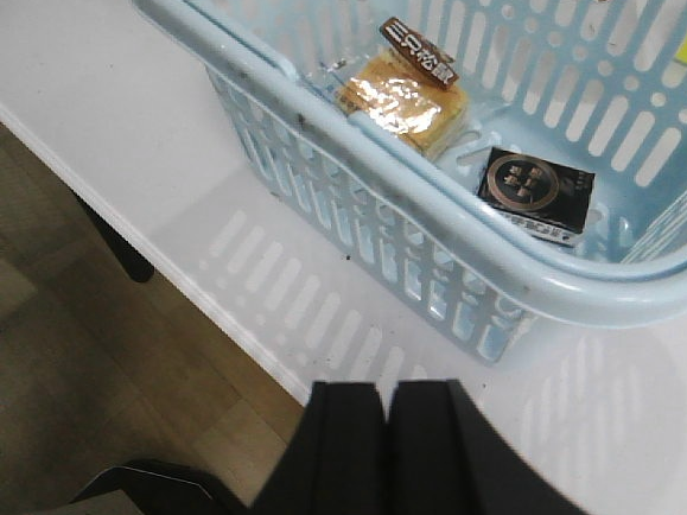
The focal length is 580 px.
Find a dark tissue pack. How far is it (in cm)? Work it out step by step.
Location: (541, 195)
Edge pixels: (482, 182), (586, 211)
Apparent span = sqrt((586 - 482)**2 + (211 - 182)**2) = 108 px
Physical span ~ 7.1 cm
Depth = focal length * physical span / apparent span = 580 * 7.1 / 108 = 38.1 cm
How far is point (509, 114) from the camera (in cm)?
44.8
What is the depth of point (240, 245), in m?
0.413
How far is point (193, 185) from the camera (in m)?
0.437
